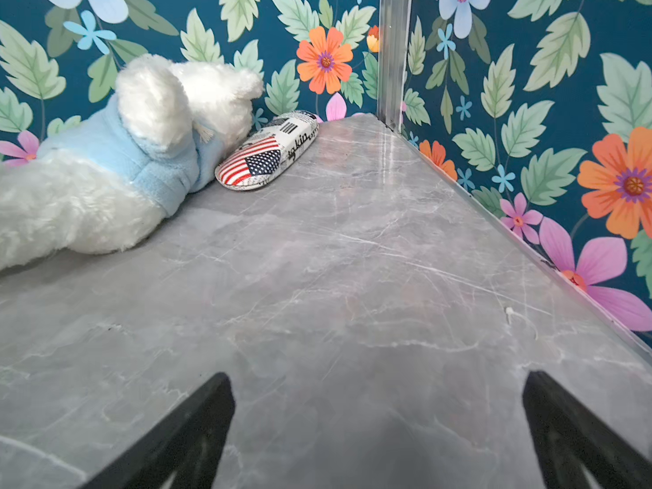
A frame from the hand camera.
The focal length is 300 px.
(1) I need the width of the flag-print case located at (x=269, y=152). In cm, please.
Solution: 5.9 centimetres.
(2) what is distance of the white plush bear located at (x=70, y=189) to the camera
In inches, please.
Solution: 8.3 inches.
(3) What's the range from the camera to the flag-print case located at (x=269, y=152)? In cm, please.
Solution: 33.9 centimetres.
